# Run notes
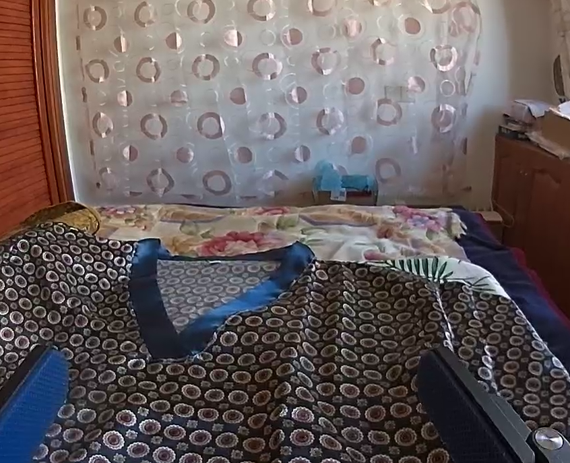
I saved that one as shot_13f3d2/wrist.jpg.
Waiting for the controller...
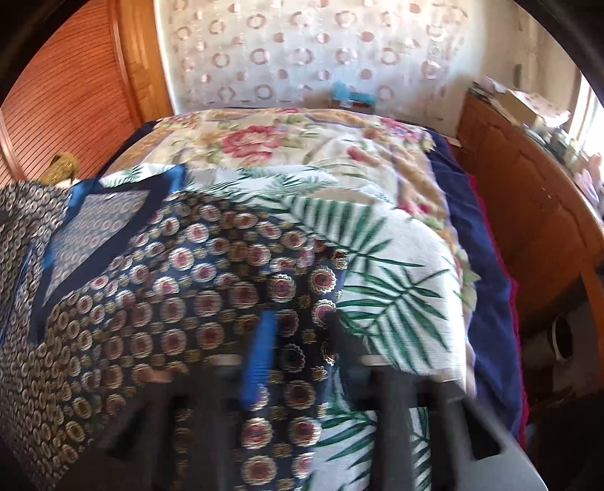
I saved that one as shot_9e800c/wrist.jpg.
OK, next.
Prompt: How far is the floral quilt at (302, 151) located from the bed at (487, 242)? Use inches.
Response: About 23.7 inches.

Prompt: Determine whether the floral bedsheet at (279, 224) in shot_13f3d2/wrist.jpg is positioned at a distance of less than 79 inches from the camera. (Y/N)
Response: Y.

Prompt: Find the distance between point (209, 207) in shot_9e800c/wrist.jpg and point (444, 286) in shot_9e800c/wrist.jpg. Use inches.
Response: About 6.9 inches.

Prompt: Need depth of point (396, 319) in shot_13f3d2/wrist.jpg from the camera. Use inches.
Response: About 12.7 inches.

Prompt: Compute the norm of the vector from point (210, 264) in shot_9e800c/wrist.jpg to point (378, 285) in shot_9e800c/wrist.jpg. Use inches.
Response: About 4.0 inches.

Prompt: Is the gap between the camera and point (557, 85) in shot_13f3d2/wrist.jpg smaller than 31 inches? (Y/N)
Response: N.

